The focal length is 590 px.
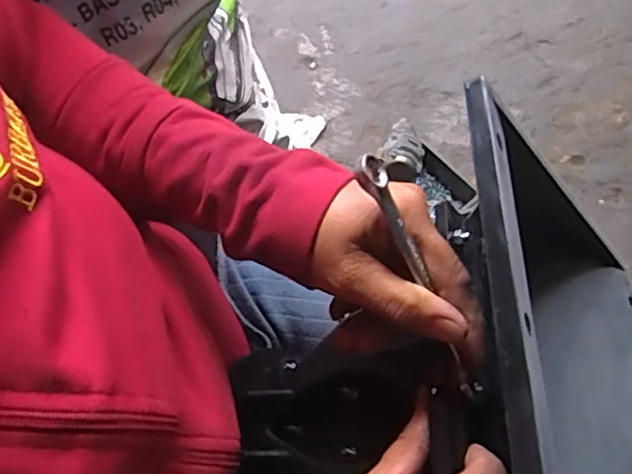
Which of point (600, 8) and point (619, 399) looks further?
point (600, 8)

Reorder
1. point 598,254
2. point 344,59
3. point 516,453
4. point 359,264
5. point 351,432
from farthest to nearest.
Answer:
point 344,59 > point 598,254 > point 351,432 > point 359,264 > point 516,453

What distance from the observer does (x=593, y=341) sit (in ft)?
1.188

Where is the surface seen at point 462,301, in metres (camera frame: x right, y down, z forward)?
(0.069, 0.030, 0.281)

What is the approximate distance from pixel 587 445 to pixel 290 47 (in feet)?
3.271

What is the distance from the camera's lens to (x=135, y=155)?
0.333 meters

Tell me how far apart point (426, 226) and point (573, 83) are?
960 mm

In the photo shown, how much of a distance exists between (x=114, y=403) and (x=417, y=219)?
157mm

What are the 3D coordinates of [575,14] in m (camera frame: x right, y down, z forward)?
(0.501, -0.429, 1.143)

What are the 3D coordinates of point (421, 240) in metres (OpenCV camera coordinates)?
(0.050, 0.002, 0.283)

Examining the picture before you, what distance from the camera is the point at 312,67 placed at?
114.5 cm

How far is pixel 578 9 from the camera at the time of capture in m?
1.157

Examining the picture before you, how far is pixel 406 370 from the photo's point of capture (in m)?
0.341

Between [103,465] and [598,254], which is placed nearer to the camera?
[103,465]

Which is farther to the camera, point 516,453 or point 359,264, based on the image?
point 359,264

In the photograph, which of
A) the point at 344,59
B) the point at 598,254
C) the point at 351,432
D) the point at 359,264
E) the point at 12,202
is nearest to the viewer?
the point at 12,202

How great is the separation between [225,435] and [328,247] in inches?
4.45

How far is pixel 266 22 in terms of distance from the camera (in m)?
1.201

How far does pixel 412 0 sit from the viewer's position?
3.930 ft

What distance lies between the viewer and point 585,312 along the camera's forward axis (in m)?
0.371

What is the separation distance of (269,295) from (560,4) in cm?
102.1

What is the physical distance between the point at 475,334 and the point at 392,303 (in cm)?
4.4

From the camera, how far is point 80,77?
1.142 feet
